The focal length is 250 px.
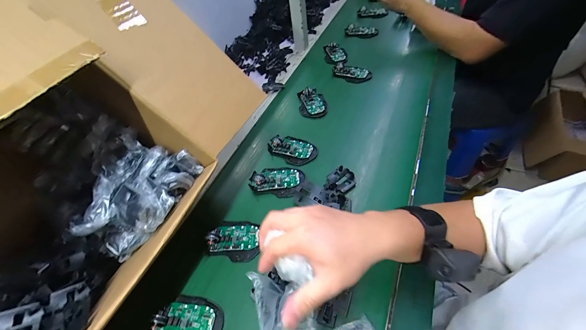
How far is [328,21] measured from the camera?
39.86 inches

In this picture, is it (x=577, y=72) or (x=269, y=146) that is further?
(x=577, y=72)

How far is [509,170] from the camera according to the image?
4.076 ft

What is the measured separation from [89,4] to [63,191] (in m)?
0.28

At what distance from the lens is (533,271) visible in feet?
0.79

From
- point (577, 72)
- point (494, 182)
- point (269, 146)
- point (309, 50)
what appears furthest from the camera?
point (577, 72)

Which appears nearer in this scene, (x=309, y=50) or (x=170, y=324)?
(x=170, y=324)

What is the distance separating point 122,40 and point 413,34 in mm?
806

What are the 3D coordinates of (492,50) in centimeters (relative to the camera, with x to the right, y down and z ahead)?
(52.9, -30.3, 66.4)

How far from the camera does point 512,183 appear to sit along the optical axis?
4.064 feet

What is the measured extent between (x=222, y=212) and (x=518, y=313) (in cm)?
52.9

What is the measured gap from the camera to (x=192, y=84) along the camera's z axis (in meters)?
0.44

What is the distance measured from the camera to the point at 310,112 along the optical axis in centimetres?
64.9

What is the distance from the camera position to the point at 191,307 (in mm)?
390

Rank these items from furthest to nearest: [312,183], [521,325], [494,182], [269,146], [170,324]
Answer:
[494,182], [269,146], [312,183], [170,324], [521,325]

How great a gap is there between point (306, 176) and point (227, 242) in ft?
0.65

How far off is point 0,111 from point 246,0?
99.7cm

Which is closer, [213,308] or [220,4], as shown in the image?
[213,308]

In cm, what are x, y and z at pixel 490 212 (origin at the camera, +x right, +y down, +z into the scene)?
(24.7, 5.9, 31.3)

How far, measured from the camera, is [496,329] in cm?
24.6

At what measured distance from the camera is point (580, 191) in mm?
241

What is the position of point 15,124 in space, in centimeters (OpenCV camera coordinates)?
(-42.9, -6.3, 38.5)

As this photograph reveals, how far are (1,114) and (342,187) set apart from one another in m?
0.46
